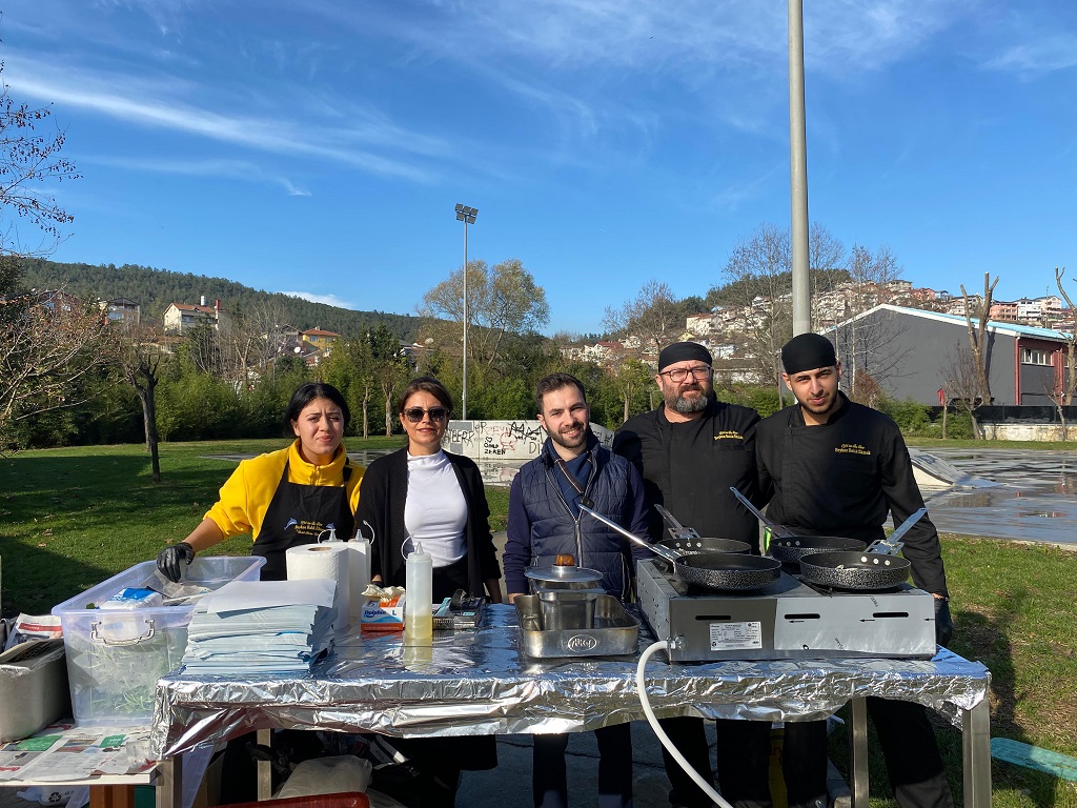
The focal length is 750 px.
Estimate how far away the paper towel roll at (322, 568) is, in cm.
251.2
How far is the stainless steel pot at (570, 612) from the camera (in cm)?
230.7
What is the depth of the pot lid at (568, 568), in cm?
235.5
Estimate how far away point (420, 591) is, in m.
2.418
